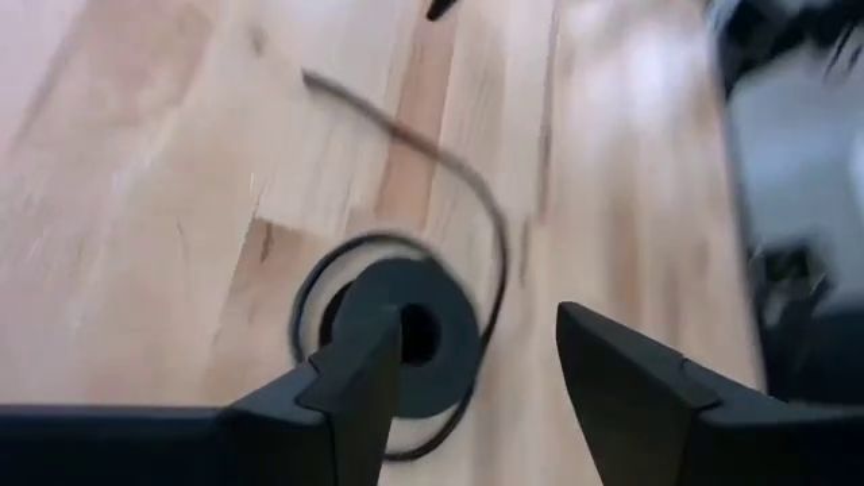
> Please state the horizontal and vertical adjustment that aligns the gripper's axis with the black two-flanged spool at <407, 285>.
22 millimetres left; 25 millimetres down
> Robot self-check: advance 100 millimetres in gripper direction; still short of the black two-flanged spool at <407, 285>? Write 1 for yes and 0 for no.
0
